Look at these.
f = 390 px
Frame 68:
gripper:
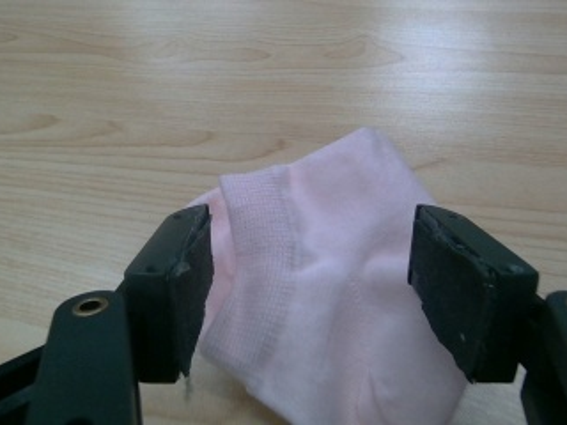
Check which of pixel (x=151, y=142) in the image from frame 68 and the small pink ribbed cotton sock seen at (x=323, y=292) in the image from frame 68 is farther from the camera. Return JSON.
{"result": "pixel (x=151, y=142) in the image from frame 68"}
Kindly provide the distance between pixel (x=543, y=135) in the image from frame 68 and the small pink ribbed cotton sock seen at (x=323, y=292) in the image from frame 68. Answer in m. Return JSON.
{"result_m": 0.122}
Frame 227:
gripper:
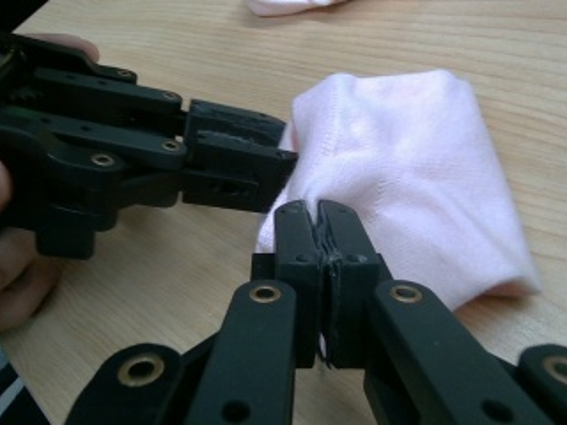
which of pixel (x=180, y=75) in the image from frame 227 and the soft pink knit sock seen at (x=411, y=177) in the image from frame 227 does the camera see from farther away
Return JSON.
{"result": "pixel (x=180, y=75) in the image from frame 227"}
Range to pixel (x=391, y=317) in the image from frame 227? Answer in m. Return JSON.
{"result_m": 0.063}
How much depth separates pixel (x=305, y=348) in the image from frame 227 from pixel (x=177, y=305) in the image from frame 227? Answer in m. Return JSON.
{"result_m": 0.068}
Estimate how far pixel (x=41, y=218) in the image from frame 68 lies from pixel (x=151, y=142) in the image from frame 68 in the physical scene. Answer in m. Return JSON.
{"result_m": 0.056}
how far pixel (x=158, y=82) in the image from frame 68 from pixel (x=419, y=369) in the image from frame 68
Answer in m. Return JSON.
{"result_m": 0.179}
